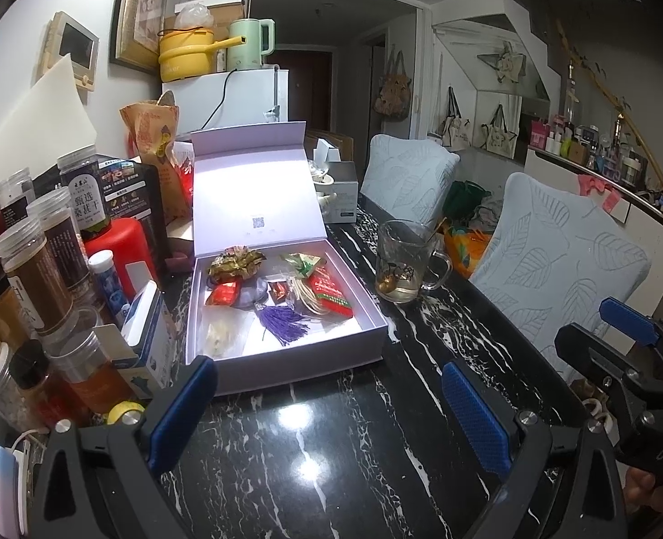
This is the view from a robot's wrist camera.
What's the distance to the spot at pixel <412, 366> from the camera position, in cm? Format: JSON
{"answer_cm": 32.0}
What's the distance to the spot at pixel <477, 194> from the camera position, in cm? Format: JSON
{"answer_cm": 193.4}
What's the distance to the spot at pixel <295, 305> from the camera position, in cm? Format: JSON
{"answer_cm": 38.2}
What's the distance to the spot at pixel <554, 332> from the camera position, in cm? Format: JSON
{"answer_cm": 46.5}
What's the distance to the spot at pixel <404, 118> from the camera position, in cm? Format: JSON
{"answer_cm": 201.4}
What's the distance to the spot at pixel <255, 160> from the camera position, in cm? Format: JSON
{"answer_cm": 49.4}
